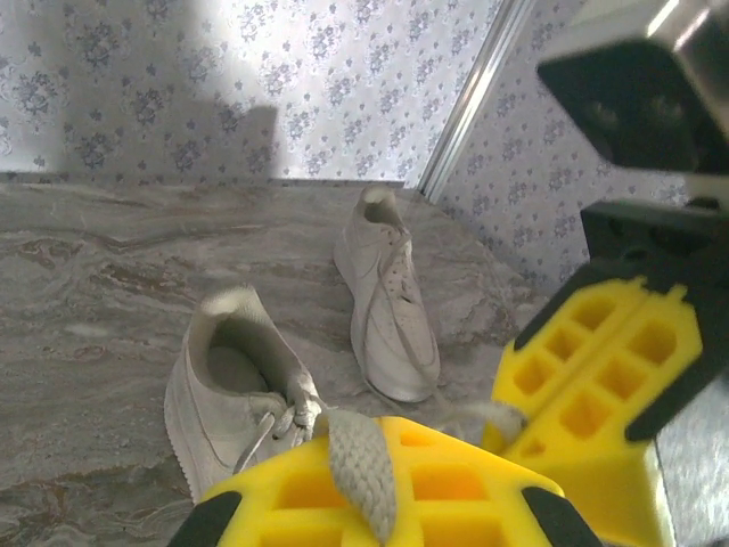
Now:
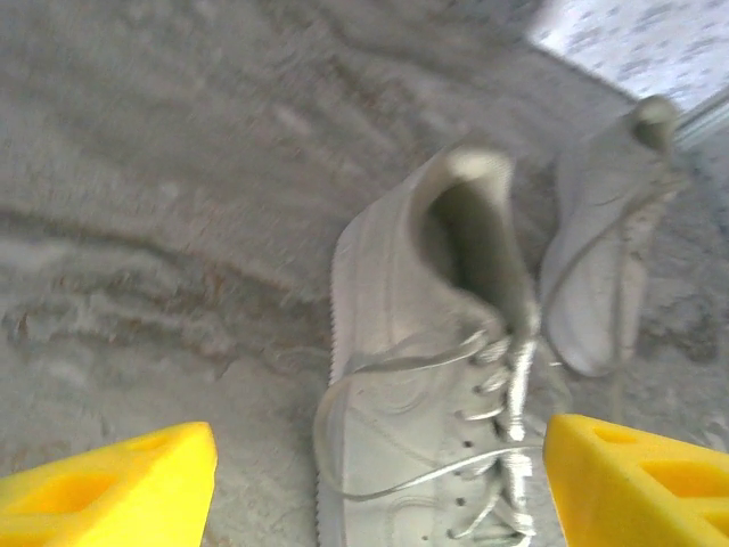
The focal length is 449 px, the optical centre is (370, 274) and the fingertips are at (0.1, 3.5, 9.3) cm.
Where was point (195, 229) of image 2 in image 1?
[22, 461]
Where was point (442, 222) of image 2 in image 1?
[237, 349]
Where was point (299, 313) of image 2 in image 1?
[149, 480]
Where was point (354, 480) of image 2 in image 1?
out of view
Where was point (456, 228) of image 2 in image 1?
[246, 348]
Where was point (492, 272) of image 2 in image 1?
[278, 367]
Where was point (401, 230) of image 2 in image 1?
[190, 373]
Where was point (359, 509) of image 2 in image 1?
out of view
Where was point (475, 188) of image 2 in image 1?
[240, 315]
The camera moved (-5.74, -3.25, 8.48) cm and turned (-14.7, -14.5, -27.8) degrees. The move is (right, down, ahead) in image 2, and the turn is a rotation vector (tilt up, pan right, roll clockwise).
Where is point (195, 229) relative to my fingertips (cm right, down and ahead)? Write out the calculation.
In image 1: (22, 461)
Lens distortion: small
Without the rotation = (22, 461) rotated by (14.7, 14.5, 27.8) degrees = (168, 198)
Shift in y = 198 - 229 = -31 px
Pixels from centre = 198 - 274 = -76 px
Depth = (focal length * move down - pixels from centre * move ahead) / shift = (449 * (-3.25) - (-76) * 8.48) / (-31) = (-1459.25 - (-644.48)) / (-31) = -814.77 / (-31) = 26.3 cm
Right of the camera = (x - centre x) * depth / focal length = (195 - 370) * 26.3 / 449 = -10.3 cm
Down from the camera = (y - centre y) * depth / focal length = (229 - 274) * 26.3 / 449 = -2.6 cm
Offset = (right, down, depth) - fingertips = (-10.3, -2.6, 26.3) - (0.1, 3.5, 9.3) = (-10.4, -6.1, 17.0) cm
If I closed now, would that point be between the fingertips? no
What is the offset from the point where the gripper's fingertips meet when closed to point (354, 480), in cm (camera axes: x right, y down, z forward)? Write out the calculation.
In image 1: out of view, so can't triangulate
Depth by eye ≈ 21.8 cm
Right of the camera = (x - centre x) * depth / focal length = (354 - 370) * 21.8 / 449 = -0.8 cm
Down from the camera = (y - centre y) * depth / focal length = (480 - 274) * 21.8 / 449 = 10.0 cm
Offset = (right, down, depth) - fingertips = (-0.8, 10.0, 21.8) - (0.1, 3.5, 9.3) = (-0.9, 6.5, 12.5) cm
If I closed now, would that point be between the fingertips? no
